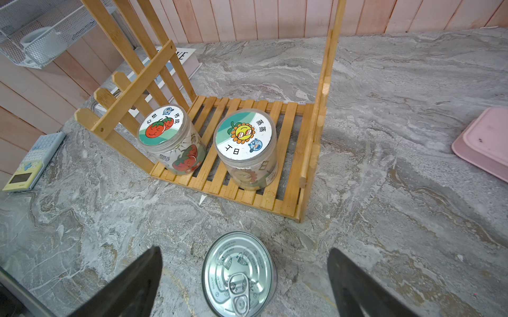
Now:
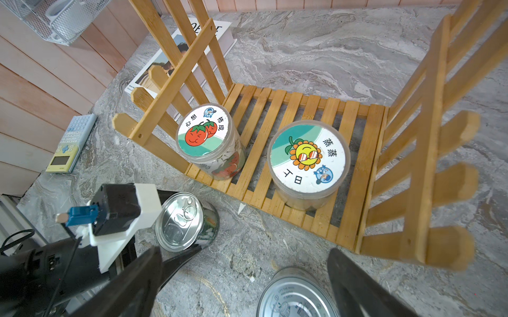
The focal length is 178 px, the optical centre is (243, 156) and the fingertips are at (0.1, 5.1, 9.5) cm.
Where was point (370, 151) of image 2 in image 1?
[305, 137]
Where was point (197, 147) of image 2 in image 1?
[155, 138]
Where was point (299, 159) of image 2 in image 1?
[238, 136]
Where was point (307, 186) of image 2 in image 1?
[242, 154]
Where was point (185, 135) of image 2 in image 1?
[146, 130]
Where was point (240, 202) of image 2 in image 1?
[201, 194]
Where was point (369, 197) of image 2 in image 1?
[302, 170]
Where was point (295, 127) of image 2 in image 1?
[236, 114]
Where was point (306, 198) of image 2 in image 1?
[244, 167]
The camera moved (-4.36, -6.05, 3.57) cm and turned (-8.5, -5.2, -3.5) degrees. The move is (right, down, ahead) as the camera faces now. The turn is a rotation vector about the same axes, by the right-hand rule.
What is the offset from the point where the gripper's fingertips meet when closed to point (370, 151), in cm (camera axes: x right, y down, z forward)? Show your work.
Match in image 1: (305, 137)
Lens distortion: small
Without the rotation = (305, 137) rotated by (8.5, 5.2, 3.5) degrees = (328, 113)
Disparity in x = 328 − 370 = -42 px
Pixels from centre = 328 − 243 = 85 px
Depth = (focal length × move right − pixels from centre × move ahead) / disparity = (178 × (-4.36) − 85 × 3.57) / (-42) = (-776.08 − 303.45) / (-42) = -1079.53 / (-42) = 25.7 cm
Right of the camera = (x − centre x) × depth / focal length = (370 − 243) × 25.7 / 178 = 18.3 cm
Down from the camera = (y − centre y) × depth / focal length = (151 − 156) × 25.7 / 178 = -0.7 cm
From the fingertips = (right, down, depth) − fingertips = (18.3, -0.7, 25.7) − (0.1, 5.1, 9.5) = (18.2, -5.8, 16.2) cm
If I closed now, would that point be between the fingertips? no
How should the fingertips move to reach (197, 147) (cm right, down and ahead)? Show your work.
Match in image 1: (155, 138)
Lens distortion: small
Without the rotation = (155, 138) rotated by (8.5, 5.2, 3.5) degrees = (174, 107)
Disparity in y = 107 − 147 = -40 px
Pixels from centre = 107 − 156 = -49 px
Depth = (focal length × move down − pixels from centre × move ahead) / disparity = (178 × (-6.05) − (-49) × 3.57) / (-40) = (-1076.9 − (-174.93)) / (-40) = -901.97 / (-40) = 22.5 cm
Right of the camera = (x − centre x) × depth / focal length = (197 − 243) × 22.5 / 178 = -5.8 cm
Down from the camera = (y − centre y) × depth / focal length = (147 − 156) × 22.5 / 178 = -1.1 cm
From the fingertips = (right, down, depth) − fingertips = (-5.8, -1.1, 22.5) − (0.1, 5.1, 9.5) = (-5.9, -6.2, 13.0) cm
If I closed now, would that point be between the fingertips? no
